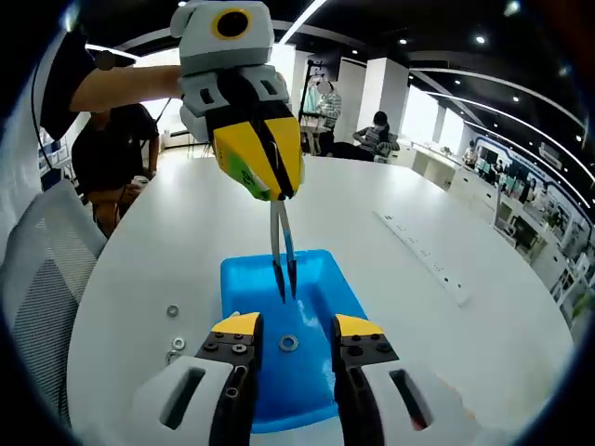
Question: Between the container at pixel [321, 279] and the spot at pixel [440, 168], how far is it? (in cm)
Answer: 324.4 cm

Question: Is the container at pixel [321, 279] nearer to the camera than the spot at pixel [219, 239], or the other way round?
Answer: the container at pixel [321, 279]

Question: I'd like the distance from the camera to the spot at pixel [440, 168]. (in cm)
Answer: 241.0 cm

